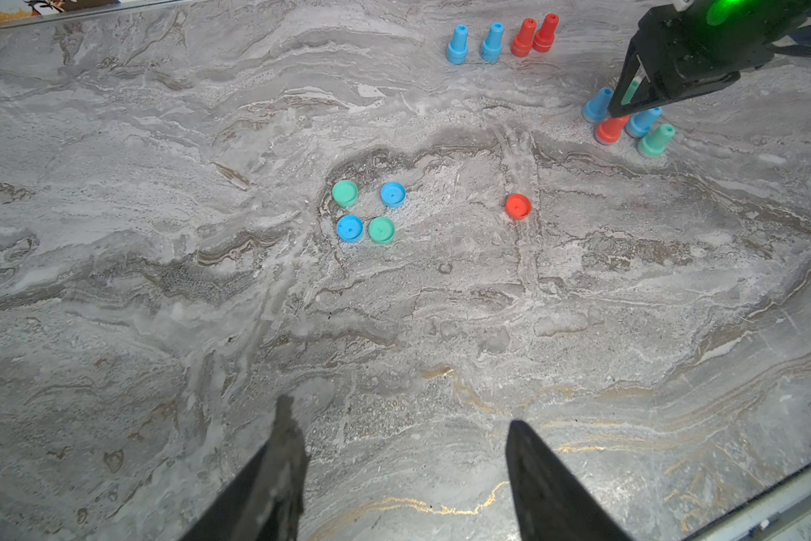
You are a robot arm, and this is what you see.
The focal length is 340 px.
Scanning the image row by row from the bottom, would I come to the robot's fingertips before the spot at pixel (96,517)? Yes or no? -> no
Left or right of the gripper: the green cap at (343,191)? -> left
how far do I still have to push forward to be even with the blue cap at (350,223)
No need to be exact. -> 0.25 metres
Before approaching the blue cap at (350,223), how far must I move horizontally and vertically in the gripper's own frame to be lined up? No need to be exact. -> left: 0.06 metres, down: 0.05 metres
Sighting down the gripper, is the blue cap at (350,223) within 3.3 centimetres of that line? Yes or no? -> no
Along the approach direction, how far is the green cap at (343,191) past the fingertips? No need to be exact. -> 0.28 metres
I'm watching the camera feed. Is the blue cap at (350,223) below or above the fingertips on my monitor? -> above
